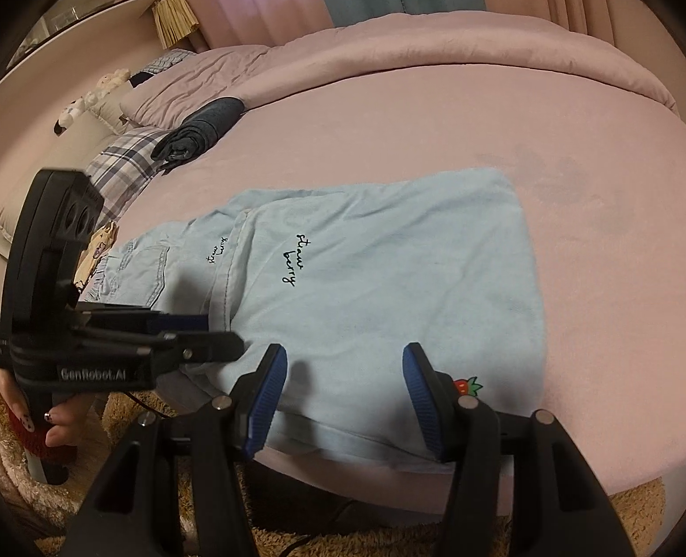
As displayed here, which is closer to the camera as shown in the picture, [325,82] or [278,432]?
[278,432]

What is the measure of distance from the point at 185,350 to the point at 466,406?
132 mm

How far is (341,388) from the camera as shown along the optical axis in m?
0.125

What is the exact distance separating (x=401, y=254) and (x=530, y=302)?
73 millimetres

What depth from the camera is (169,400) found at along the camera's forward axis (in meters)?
0.169

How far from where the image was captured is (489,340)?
104 millimetres

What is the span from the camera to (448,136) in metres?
0.240

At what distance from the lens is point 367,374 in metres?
0.124

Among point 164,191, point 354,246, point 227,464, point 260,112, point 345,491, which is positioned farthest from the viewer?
point 260,112

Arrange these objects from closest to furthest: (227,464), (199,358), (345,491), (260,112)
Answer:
(227,464) → (345,491) → (199,358) → (260,112)

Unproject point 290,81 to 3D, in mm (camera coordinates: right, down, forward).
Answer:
(-135, -502, 546)

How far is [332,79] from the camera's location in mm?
523

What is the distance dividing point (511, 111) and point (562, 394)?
325 mm

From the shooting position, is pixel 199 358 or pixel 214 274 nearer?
pixel 199 358

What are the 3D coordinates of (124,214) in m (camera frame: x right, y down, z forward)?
(-0.622, -0.184, 0.569)

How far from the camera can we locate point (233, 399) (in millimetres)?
76

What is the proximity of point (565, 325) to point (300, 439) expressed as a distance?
15.3 centimetres

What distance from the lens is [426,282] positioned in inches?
5.23

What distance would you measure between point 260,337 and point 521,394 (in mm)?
145

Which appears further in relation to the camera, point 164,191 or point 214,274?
point 164,191

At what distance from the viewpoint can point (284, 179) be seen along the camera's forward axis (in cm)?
28.8

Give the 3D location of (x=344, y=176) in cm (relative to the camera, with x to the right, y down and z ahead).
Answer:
(0.2, -9.9, 24.9)

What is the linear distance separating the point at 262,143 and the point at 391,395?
43.0 cm
